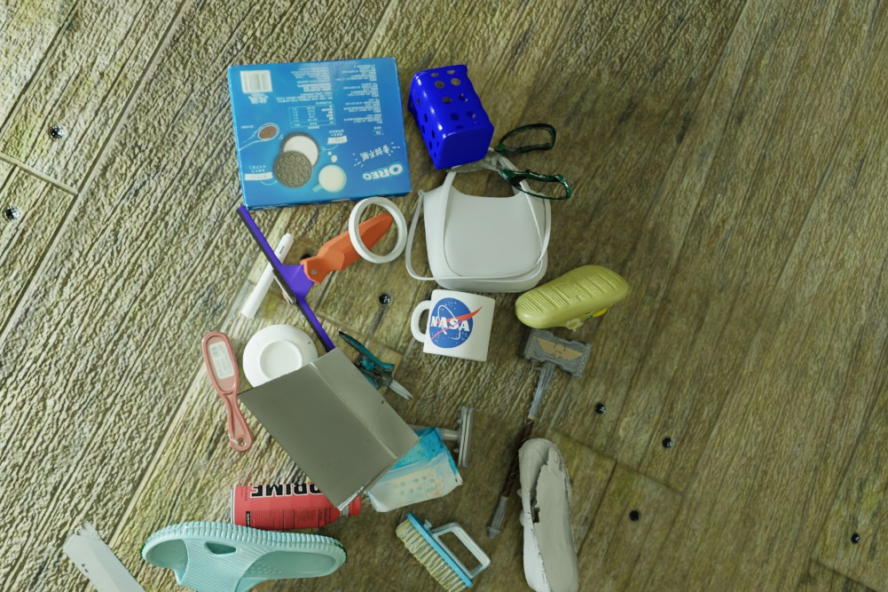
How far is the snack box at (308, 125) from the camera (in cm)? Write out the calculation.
Opposite edges: (234, 139), (404, 122)
Physical span ≈ 24.1 cm
Span in pixels = sqrt((404 - 234)^2 + (139 - 122)^2) = 171 px
Focal length ≈ 810 px
Depth = focal length * physical span / span in pixels = 810 * 24.1 / 171 = 114.2 cm
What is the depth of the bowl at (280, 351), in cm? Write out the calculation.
Opposite edges: (242, 367), (311, 338)
Physical span ≈ 10.5 cm
Span in pixels = sqrt((311 - 242)^2 + (367 - 338)^2) = 75 px
Depth = focal length * physical span / span in pixels = 810 * 10.5 / 75 = 113.4 cm
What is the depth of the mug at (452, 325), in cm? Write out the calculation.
Opposite edges: (411, 317), (491, 330)
Physical span ≈ 11.8 cm
Span in pixels = sqrt((491 - 411)^2 + (330 - 317)^2) = 81 px
Depth = focal length * physical span / span in pixels = 810 * 11.8 / 81 = 118.0 cm
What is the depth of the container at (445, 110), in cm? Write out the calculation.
Opposite edges: (428, 69), (470, 163)
Physical span ≈ 14.7 cm
Span in pixels = sqrt((470 - 428)^2 + (163 - 69)^2) = 103 px
Depth = focal length * physical span / span in pixels = 810 * 14.7 / 103 = 115.6 cm
